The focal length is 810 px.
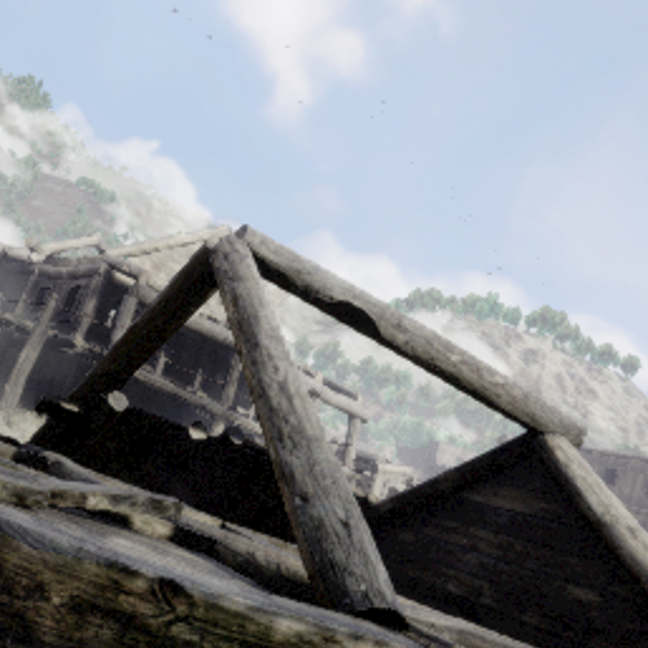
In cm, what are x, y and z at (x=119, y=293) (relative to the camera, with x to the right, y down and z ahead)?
(-661, -95, 2518)

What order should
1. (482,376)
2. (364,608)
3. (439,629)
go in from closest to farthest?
1. (364,608)
2. (439,629)
3. (482,376)

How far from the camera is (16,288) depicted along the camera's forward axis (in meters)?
28.4

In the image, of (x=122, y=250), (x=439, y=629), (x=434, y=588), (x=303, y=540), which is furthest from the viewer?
(x=122, y=250)

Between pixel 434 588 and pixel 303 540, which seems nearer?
pixel 303 540

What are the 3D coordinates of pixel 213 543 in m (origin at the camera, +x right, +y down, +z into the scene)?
(-0.86, 1.67, 6.05)

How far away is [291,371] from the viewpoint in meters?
6.39

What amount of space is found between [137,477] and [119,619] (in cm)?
882

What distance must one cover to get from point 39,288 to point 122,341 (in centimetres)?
1897

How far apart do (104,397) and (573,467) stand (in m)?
5.75

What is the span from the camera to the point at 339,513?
4.98 metres

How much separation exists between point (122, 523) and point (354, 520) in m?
1.79

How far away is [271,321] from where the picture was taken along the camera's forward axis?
23.4 ft

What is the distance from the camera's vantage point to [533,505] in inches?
403

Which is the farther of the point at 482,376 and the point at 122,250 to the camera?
the point at 122,250

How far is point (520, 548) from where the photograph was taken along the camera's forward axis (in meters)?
10.1

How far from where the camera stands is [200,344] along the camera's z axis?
27502mm

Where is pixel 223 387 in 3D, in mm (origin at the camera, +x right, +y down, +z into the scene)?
(-3340, 2052, 25767)

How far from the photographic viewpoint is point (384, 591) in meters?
4.49

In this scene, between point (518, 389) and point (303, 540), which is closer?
point (303, 540)

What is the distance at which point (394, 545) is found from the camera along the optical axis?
11733mm

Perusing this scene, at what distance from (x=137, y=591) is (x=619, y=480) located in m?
47.3

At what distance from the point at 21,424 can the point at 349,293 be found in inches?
525
